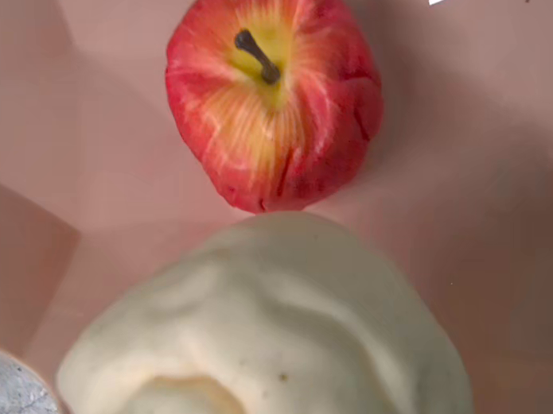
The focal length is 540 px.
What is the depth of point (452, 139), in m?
0.193
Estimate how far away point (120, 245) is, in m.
0.199
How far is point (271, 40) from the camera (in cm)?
14.7
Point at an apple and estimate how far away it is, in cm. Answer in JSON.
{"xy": [273, 80], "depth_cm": 14.6}
